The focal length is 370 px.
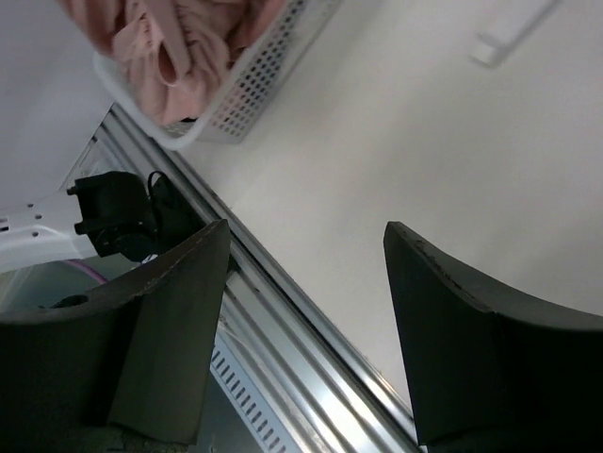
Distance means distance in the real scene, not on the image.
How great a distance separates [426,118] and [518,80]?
0.096 m

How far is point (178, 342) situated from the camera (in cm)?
9.6

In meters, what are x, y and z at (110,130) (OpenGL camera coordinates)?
(-0.330, 0.170, -0.618)

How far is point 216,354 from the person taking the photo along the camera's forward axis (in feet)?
1.466

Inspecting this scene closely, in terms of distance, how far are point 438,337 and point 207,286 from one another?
0.071 meters

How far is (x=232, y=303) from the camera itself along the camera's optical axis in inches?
17.99

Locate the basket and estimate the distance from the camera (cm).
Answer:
(254, 85), 44.5 cm

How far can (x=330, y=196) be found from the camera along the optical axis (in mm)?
440

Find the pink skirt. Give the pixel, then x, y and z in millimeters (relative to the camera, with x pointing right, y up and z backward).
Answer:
(165,42), at (-134, 178, -346)

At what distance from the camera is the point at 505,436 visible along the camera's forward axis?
6.5cm

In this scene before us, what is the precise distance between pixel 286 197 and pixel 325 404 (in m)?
0.241

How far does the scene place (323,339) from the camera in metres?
0.394

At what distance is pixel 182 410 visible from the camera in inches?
4.04

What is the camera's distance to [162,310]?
85 millimetres

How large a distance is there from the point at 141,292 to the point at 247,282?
0.384m

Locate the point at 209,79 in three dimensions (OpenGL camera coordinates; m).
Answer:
(-0.103, 0.162, -0.393)

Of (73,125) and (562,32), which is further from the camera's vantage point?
(73,125)

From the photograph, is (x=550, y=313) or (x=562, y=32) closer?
(x=550, y=313)

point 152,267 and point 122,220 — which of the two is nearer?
point 152,267
